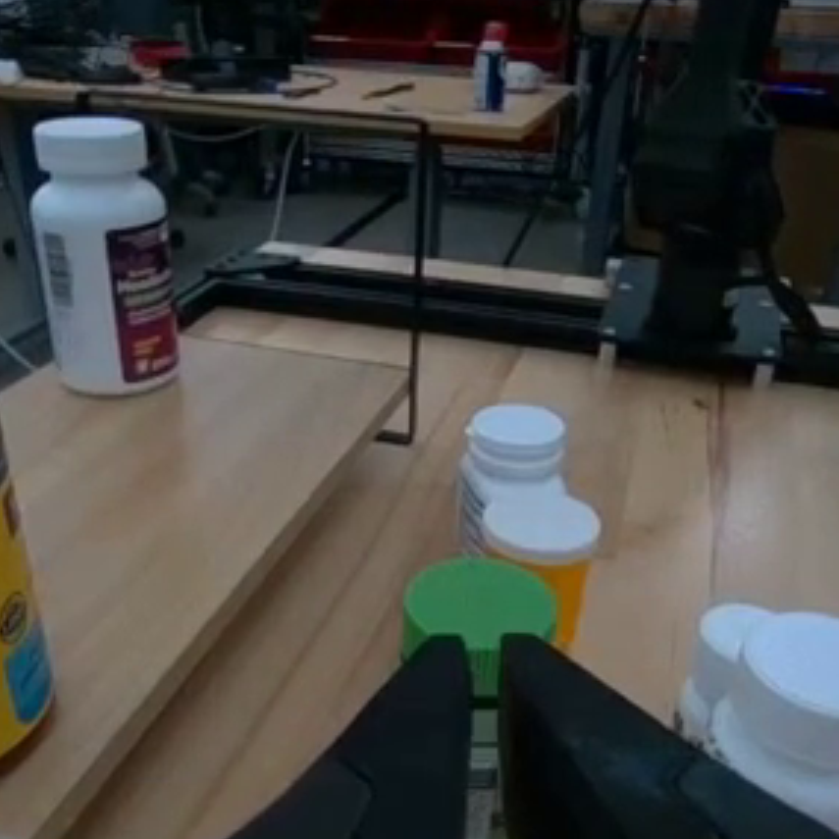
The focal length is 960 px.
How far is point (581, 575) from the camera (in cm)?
36.3
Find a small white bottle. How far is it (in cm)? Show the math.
Location: (98, 207)
Opposite edges: (39, 262), (168, 248)
Size in the image = sqrt((168 - 39)^2 + (262 - 248)^2) = 130 px
Real size: about 6.3 cm
Depth = focal length * real size / size in the image = 960 * 6.3 / 130 = 46.5 cm
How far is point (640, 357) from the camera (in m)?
0.69
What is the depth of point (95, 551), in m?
0.38
